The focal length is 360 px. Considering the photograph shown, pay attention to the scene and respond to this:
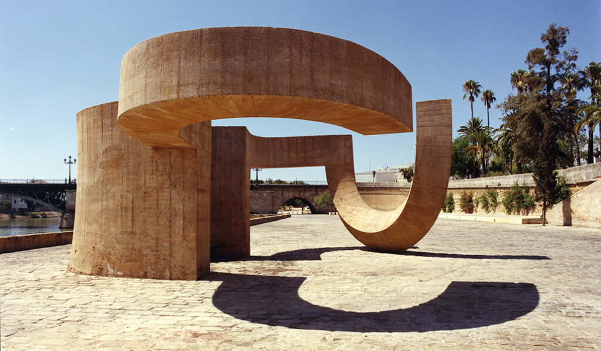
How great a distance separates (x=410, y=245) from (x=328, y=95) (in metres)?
7.91

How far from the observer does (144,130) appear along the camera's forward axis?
234 inches

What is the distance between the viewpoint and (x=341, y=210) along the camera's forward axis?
1280cm

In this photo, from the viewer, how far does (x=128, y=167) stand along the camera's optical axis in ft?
26.2

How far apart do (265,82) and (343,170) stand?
9.19 meters

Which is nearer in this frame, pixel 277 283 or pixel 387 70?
pixel 387 70

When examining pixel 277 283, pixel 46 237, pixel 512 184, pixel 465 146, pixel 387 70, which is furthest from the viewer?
pixel 465 146

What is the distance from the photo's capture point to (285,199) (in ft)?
169

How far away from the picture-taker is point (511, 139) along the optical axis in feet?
131

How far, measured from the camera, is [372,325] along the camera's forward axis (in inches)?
193

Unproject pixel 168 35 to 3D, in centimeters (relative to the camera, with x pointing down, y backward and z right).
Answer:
(-182, -475, -172)

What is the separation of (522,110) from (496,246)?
2441cm

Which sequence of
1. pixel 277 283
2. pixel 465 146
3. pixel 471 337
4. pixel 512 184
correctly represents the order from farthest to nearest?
pixel 465 146, pixel 512 184, pixel 277 283, pixel 471 337

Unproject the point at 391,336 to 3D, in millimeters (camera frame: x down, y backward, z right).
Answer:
(1980, -4488, 1124)

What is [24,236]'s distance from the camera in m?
13.0

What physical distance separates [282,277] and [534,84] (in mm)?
37920

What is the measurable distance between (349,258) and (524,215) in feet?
74.9

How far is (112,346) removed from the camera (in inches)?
163

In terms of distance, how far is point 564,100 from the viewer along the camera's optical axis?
33219 millimetres

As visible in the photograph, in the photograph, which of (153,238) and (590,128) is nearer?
(153,238)

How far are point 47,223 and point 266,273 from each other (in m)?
67.1

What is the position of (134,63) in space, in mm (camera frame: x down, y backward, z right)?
(-1528, -4996, -2280)

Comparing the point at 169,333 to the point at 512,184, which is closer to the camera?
the point at 169,333
